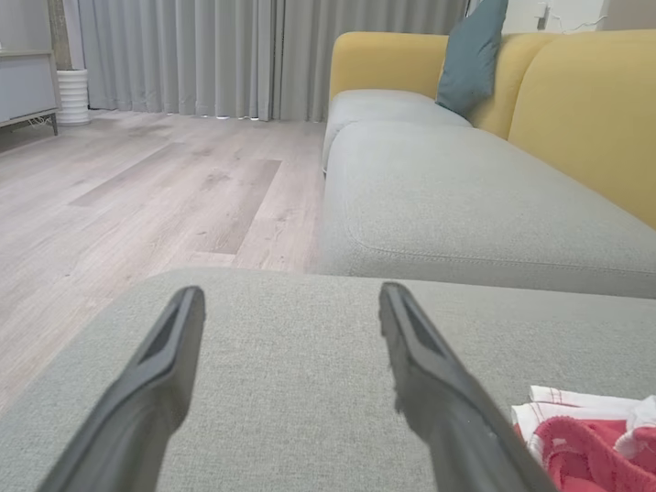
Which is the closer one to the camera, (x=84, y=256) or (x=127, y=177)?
(x=84, y=256)

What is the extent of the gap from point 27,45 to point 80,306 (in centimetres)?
270.4

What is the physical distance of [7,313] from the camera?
97.4 centimetres

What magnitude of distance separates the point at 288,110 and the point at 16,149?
2081 mm

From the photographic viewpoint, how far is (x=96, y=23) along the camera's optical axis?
3.463 metres

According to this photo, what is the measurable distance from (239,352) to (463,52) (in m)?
1.905

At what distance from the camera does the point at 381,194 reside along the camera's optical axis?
32.36 inches

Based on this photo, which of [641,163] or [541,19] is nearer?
[641,163]

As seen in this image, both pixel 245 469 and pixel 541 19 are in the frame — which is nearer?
pixel 245 469

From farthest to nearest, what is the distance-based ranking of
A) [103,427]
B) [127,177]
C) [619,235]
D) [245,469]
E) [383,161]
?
[127,177], [383,161], [619,235], [245,469], [103,427]

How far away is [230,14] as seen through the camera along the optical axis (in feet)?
11.298

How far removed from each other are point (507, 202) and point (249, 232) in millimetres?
930

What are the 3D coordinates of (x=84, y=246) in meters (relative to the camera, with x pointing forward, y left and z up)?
(1.313, 0.748, -0.002)

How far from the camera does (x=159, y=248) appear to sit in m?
1.344

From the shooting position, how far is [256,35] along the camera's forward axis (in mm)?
3476

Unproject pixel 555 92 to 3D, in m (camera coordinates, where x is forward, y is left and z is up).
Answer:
(1.317, -0.639, 0.431)

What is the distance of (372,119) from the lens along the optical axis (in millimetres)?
1626

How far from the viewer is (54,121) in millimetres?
2729

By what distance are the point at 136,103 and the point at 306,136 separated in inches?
65.26

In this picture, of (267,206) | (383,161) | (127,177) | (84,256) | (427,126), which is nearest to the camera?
(383,161)

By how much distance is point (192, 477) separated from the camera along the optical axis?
0.246m

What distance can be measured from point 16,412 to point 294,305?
9.53 inches

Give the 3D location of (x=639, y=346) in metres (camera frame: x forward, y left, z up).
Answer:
(0.392, -0.262, -0.085)
